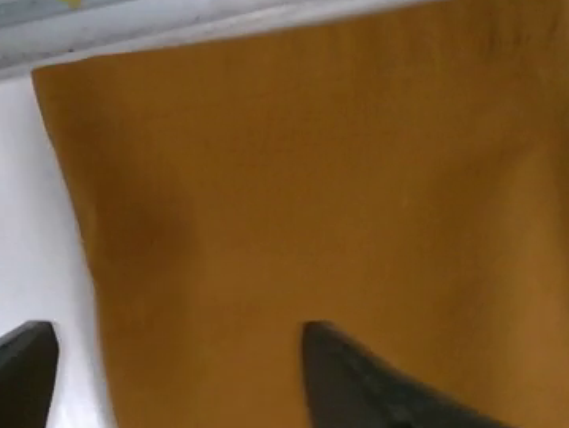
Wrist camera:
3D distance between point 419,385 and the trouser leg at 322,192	123 mm
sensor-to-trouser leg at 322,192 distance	219 mm
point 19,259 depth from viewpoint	189 mm
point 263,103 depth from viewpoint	213 mm
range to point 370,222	224 mm
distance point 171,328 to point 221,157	59 mm
